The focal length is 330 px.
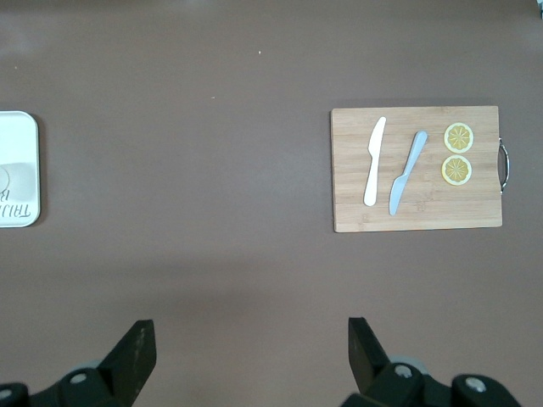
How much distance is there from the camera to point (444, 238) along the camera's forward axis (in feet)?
2.11

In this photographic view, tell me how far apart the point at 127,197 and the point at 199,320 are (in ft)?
0.90

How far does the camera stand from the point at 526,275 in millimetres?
647

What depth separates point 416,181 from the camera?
24.87 inches

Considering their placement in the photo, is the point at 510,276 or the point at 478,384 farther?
the point at 510,276

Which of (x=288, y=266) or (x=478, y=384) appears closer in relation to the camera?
(x=478, y=384)

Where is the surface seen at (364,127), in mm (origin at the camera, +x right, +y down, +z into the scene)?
(175, -149, 631)

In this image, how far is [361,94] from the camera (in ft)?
2.11

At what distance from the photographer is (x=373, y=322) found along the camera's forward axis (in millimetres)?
638

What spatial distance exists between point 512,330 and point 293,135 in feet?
1.91

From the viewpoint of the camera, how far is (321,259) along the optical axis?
0.64 m

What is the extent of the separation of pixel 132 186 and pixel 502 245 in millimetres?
735

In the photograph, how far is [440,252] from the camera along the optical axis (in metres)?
0.64

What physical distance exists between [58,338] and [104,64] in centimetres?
53.5

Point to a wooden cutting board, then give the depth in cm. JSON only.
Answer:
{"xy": [417, 168], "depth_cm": 63.2}

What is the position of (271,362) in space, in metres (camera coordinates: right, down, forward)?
(-0.005, 0.305, 0.632)

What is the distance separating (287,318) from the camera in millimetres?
634
